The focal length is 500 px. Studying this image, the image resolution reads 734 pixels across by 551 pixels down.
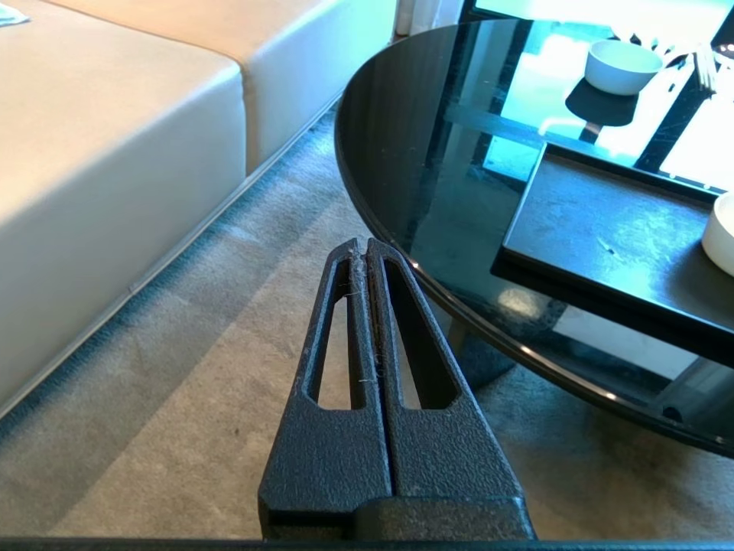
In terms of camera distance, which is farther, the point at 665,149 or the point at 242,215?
the point at 242,215

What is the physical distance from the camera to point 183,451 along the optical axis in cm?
80.6

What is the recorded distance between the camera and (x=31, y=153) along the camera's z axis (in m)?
0.62

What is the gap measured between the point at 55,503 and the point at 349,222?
83.2 cm

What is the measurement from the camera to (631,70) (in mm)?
851

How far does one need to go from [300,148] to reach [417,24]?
3.665 feet

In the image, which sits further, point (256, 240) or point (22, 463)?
point (256, 240)

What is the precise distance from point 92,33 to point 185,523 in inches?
34.89

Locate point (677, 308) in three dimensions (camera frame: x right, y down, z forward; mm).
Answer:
(314, 34, 538)

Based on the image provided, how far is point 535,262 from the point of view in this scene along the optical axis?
0.55 m

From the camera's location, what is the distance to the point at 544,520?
0.81 m

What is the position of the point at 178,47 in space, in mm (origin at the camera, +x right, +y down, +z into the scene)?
(-353, -424, 914)

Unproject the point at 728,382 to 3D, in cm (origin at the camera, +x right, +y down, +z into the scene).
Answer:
(33.0, 9.8, 48.9)

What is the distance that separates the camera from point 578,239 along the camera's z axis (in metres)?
0.59

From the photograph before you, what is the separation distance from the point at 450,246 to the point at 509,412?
484 mm

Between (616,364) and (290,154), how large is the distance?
111.7 centimetres

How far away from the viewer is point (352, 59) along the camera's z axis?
1.41 metres

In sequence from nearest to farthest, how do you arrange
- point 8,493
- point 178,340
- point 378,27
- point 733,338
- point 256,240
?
point 733,338, point 8,493, point 178,340, point 256,240, point 378,27

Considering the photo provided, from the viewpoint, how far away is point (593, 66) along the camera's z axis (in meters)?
0.89

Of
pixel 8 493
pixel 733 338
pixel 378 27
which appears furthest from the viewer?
pixel 378 27

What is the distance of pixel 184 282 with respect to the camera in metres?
1.06

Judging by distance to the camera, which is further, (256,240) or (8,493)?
(256,240)

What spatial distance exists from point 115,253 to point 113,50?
385 millimetres
